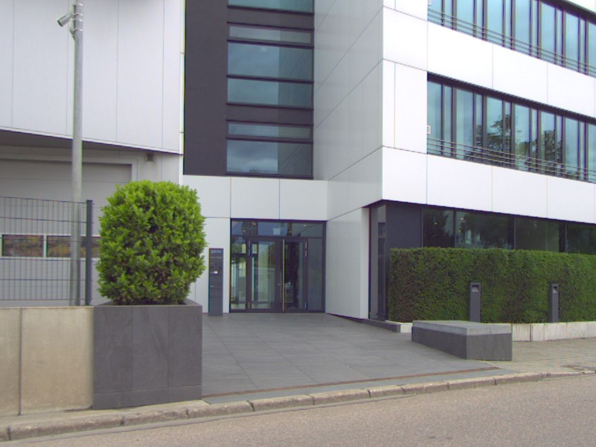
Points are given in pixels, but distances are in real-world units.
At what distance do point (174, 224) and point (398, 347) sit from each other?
19.7 feet

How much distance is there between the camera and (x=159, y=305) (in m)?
6.45

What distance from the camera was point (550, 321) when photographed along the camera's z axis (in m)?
15.7

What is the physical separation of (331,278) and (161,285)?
1240 centimetres

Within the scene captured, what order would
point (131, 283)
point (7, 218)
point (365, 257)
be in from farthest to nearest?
point (365, 257) > point (7, 218) > point (131, 283)

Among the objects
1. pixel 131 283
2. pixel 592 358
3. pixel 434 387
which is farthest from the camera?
pixel 592 358

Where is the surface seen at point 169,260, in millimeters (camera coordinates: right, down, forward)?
(-1527, 429, 6799)

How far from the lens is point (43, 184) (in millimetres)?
13548

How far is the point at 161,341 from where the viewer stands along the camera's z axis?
6410 mm

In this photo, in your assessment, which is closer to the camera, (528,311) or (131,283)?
(131,283)

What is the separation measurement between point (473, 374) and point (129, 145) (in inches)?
364

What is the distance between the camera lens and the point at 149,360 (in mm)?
6326

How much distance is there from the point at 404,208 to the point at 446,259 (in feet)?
6.68

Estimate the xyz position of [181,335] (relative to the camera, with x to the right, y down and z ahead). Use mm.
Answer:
(-1345, 1250, 6548)

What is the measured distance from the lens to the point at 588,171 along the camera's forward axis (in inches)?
841

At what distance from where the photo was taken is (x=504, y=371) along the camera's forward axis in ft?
29.9

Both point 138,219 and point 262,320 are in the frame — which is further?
point 262,320

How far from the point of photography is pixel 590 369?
10.3 metres

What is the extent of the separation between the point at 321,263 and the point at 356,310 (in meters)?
3.86

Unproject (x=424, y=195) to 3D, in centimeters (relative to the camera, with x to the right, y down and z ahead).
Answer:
(349, -73, 1642)

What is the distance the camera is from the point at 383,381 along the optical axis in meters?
7.75

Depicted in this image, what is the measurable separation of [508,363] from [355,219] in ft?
25.5

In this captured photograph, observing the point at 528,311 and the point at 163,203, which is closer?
the point at 163,203
